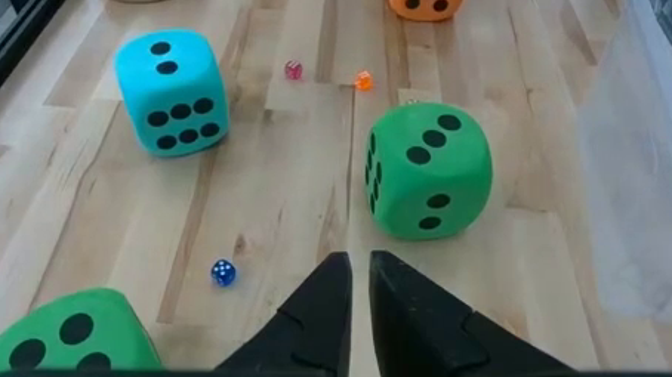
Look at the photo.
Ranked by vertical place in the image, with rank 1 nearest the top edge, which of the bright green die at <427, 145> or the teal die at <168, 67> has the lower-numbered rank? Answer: The teal die.
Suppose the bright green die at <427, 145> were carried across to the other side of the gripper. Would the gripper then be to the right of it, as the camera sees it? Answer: Yes.
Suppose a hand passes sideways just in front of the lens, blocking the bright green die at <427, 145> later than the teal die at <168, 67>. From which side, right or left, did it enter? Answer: Left.
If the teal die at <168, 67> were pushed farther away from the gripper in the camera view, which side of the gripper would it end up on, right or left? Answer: Left.
